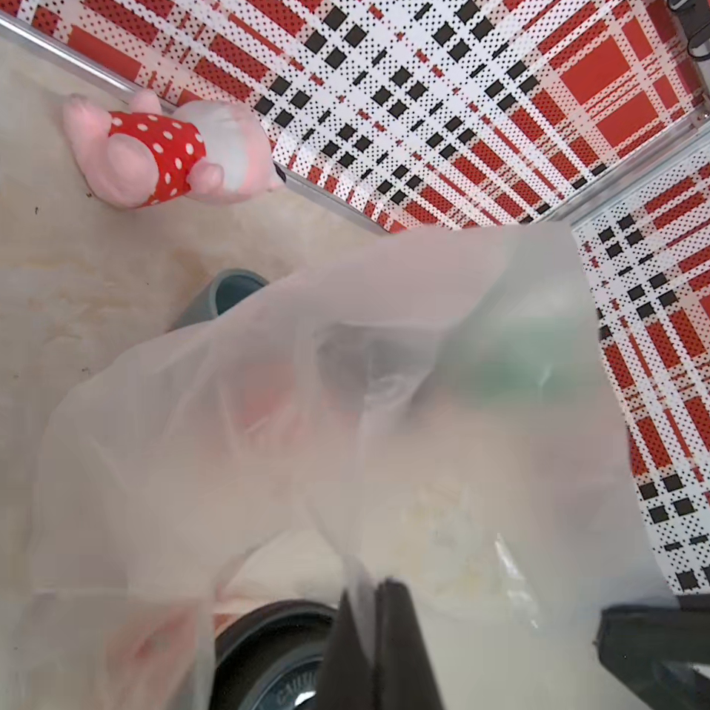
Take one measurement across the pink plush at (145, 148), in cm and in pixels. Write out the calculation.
Actual size ≈ 16.6 cm
Endpoints: (73, 151), (269, 143)
Size in pixels = √((269 − 73)² + (151 − 143)²) = 196 px
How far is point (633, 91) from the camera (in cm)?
68.6
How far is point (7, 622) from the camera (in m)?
0.26
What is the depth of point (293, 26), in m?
0.54
